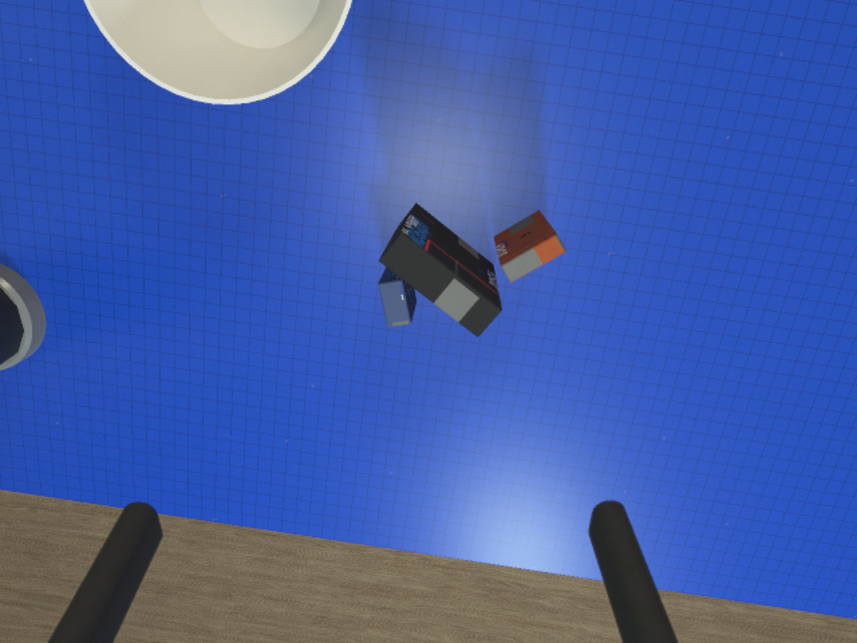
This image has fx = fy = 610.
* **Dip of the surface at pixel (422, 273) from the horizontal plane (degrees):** 0
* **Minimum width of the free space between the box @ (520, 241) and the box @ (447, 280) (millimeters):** 12
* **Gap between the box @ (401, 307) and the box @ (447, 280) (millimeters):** 16
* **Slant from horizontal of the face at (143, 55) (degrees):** 67
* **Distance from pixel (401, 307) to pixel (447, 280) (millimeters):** 77
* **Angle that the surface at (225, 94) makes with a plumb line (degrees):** 25
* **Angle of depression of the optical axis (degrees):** 71
